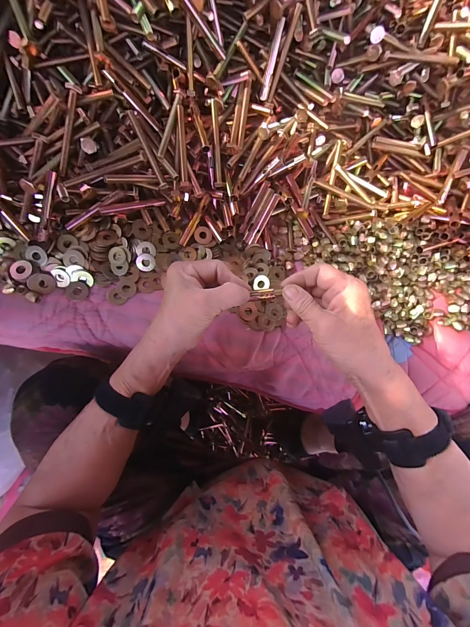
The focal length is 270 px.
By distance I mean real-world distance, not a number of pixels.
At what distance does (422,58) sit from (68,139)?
48.0 cm

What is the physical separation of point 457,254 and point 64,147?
568 millimetres

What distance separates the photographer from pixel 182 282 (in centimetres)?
26.1

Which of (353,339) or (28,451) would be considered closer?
(353,339)

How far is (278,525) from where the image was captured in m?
0.288

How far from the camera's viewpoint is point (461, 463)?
240 millimetres

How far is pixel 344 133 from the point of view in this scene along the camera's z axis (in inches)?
17.44

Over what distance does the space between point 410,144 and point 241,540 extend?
0.573 metres

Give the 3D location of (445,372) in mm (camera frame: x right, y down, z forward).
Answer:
(298, 84, 383)

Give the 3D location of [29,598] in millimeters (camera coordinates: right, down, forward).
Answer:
(-137, 190, 180)

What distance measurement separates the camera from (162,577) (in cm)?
21.3

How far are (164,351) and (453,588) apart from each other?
30.6 centimetres

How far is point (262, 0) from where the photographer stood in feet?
1.079

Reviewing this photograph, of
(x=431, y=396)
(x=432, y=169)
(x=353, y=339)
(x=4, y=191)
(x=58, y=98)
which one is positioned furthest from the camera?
(x=432, y=169)

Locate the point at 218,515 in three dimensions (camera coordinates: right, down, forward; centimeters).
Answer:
(-1.8, 22.2, 29.6)

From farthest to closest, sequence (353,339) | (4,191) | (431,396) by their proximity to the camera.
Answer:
(431,396) → (4,191) → (353,339)

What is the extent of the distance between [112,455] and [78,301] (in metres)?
0.192

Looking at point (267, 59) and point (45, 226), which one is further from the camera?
point (267, 59)

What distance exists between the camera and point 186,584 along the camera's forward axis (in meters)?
0.216

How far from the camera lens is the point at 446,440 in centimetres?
24.5

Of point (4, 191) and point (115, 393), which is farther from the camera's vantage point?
point (4, 191)

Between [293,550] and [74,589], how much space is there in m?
0.183

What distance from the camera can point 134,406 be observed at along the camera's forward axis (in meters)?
0.264
